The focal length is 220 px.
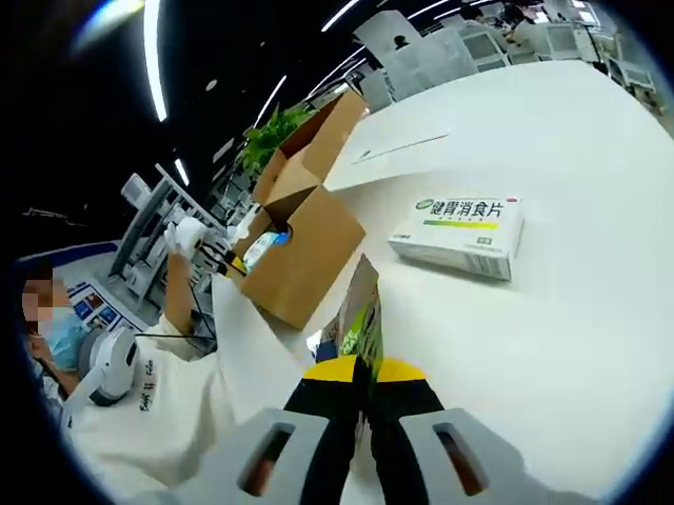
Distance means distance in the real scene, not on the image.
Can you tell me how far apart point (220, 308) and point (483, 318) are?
26.36 inches

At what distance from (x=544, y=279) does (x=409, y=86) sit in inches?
126.12

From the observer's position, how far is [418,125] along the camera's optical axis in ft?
1.500

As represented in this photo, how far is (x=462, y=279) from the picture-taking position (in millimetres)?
162

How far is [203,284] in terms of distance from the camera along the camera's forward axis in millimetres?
2118

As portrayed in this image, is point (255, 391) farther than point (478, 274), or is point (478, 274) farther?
point (255, 391)

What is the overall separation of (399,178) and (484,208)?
0.686 feet

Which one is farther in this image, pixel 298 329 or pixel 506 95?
pixel 506 95

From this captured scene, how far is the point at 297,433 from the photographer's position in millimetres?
48

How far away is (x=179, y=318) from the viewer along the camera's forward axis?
43.4cm

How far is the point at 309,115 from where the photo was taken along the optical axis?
0.763 metres

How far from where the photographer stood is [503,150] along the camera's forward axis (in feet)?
0.703

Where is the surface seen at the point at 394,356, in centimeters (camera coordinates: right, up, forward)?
(3.0, -7.8, 15.9)

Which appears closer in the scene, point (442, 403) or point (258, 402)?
point (442, 403)

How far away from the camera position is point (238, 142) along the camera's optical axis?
4.441m

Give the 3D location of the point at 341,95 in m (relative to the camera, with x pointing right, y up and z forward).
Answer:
(-0.021, 0.232, 0.256)

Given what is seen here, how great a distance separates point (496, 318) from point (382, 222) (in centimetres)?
19.5
